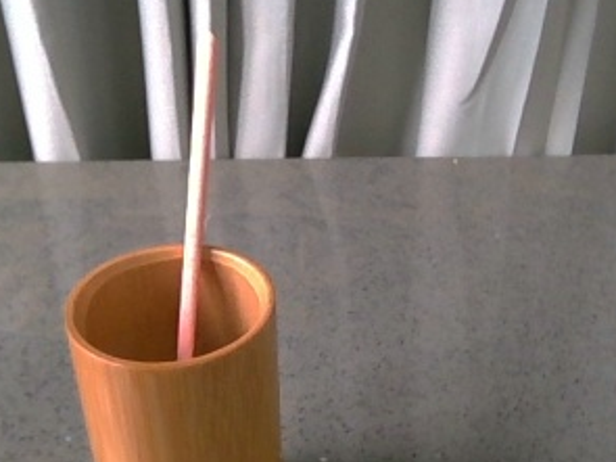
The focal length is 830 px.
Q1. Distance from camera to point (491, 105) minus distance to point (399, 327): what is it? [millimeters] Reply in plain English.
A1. Just about 176 millimeters.

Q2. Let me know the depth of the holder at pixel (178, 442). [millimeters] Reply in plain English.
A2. It's 298 millimeters away.

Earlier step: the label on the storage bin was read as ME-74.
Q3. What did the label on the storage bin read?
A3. ME-74

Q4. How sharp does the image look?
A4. Slightly soft and grainy

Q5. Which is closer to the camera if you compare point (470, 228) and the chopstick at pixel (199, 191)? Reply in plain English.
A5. the chopstick at pixel (199, 191)

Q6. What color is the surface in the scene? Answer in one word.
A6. Gray

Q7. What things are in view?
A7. A wooden cup with a thin pinkish stick in it, a speckled tabletop, and a pale curtain behind.

